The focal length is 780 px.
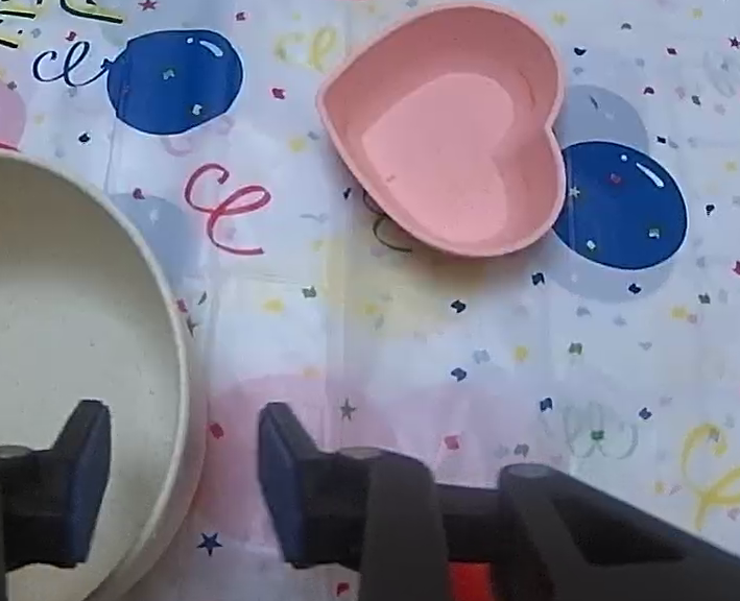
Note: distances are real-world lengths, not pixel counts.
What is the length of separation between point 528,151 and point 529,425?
72mm

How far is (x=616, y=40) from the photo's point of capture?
23.1 cm

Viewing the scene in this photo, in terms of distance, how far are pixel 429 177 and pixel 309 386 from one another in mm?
65

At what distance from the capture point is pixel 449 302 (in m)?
0.204

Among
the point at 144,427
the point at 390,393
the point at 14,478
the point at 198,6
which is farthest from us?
the point at 198,6

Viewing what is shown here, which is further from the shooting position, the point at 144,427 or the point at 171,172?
the point at 171,172

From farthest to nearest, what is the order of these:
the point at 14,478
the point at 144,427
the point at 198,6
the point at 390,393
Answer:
the point at 198,6, the point at 390,393, the point at 144,427, the point at 14,478

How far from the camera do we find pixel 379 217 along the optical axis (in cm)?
21.0

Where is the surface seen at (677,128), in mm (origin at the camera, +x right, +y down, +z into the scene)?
(97, -49, 223)

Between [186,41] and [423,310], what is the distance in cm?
11.1

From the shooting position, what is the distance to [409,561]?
0.246 ft

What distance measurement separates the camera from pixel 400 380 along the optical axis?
19.7 cm

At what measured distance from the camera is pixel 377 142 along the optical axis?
0.695ft

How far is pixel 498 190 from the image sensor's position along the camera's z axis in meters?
0.208

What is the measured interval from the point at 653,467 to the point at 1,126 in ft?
0.706

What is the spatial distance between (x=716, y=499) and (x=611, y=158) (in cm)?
10.0

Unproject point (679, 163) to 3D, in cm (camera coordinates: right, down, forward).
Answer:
(9.5, -3.8, 21.9)

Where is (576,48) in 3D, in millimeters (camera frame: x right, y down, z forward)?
(67, -76, 229)

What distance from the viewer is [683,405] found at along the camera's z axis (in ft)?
0.647

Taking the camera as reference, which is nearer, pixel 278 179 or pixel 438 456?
pixel 438 456

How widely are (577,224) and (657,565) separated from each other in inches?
5.90

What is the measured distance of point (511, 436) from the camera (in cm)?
19.3
